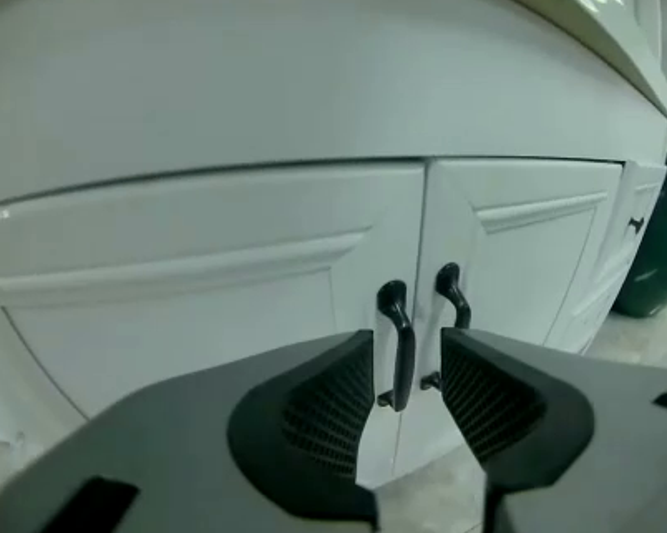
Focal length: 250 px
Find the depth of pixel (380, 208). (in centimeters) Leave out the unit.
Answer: 11.1
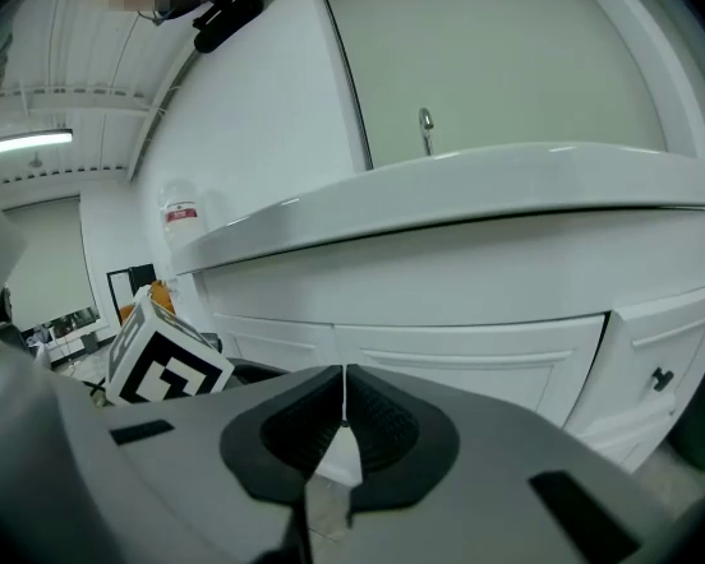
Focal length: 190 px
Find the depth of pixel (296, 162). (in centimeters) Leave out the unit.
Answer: 69.7
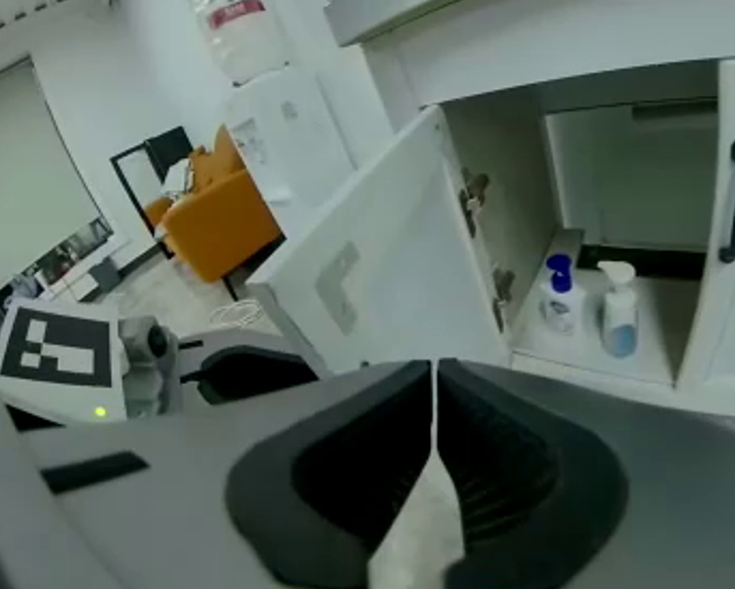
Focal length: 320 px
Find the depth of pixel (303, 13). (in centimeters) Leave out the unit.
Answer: 86.4
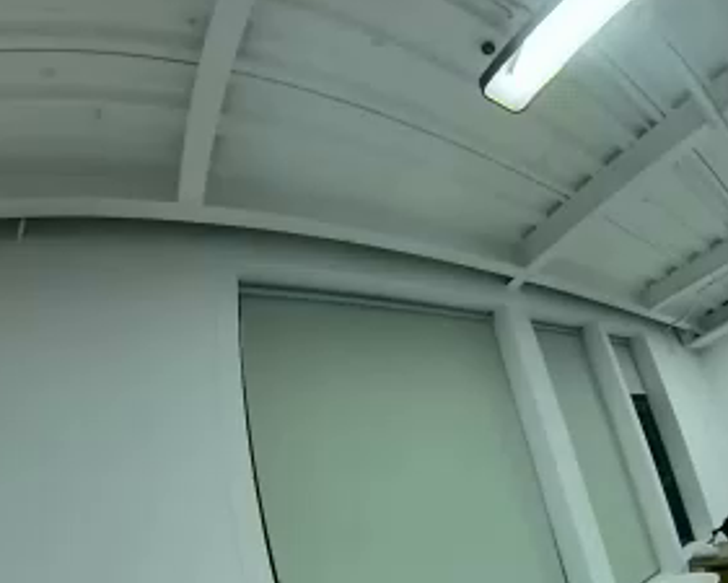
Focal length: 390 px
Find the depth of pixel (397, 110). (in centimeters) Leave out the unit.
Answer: 173.1
